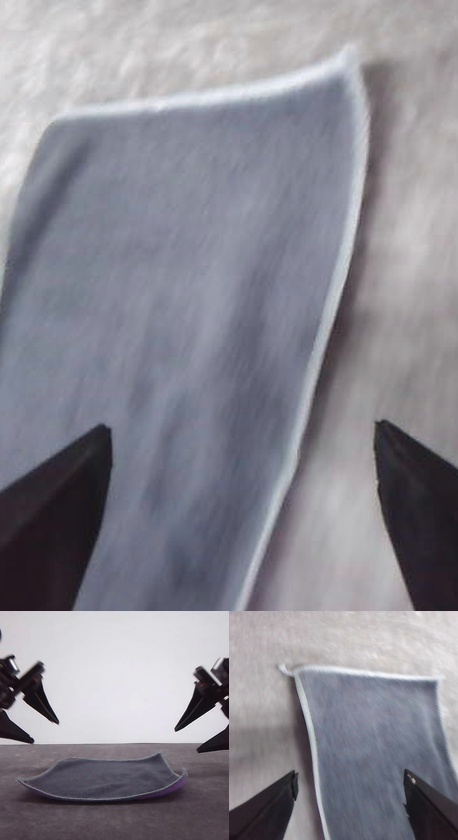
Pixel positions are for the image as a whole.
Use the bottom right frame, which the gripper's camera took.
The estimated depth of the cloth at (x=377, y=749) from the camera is 25.1cm.
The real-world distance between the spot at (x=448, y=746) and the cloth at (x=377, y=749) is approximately 14.7cm.
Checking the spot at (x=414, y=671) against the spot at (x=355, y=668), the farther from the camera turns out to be the spot at (x=414, y=671).
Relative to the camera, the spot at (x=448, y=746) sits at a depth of 33.2cm.
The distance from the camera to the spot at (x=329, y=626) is 25.6cm.
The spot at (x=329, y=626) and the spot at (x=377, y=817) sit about 22.0cm from each other.
